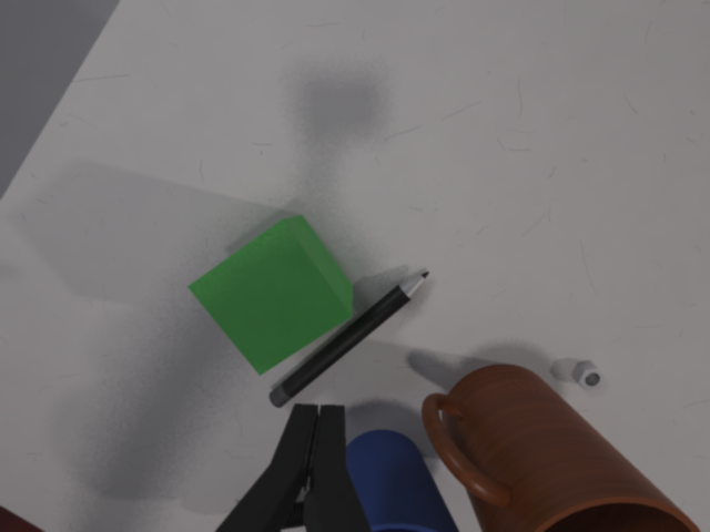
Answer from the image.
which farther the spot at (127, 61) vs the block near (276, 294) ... The spot at (127, 61)
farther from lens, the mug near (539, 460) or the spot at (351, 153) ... The spot at (351, 153)
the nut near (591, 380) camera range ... 8.8 inches
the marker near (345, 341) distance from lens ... 8.2 inches
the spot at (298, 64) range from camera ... 7.4 inches
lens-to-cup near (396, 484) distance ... 7.1 inches
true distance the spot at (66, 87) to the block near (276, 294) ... 40.1 inches
